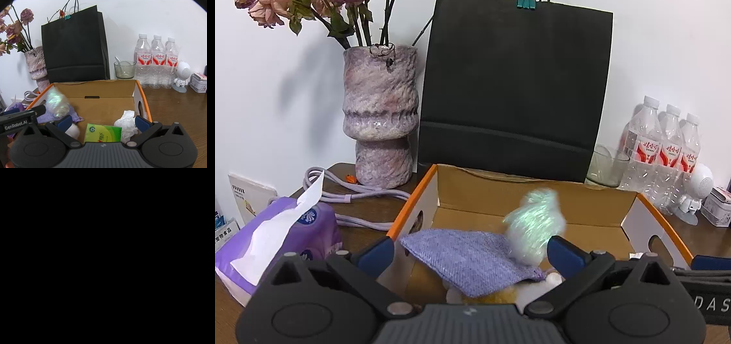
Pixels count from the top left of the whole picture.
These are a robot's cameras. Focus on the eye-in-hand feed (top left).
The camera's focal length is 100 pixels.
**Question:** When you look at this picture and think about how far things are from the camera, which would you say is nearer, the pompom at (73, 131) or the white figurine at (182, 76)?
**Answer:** the pompom

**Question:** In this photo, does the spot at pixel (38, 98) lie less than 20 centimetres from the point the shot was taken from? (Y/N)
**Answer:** N

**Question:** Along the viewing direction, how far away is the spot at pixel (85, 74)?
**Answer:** 33.0 centimetres

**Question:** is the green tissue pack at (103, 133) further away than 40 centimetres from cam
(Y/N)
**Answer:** N

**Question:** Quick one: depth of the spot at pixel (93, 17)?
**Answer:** 21.9 centimetres

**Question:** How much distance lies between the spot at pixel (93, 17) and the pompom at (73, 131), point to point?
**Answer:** 31.2 centimetres

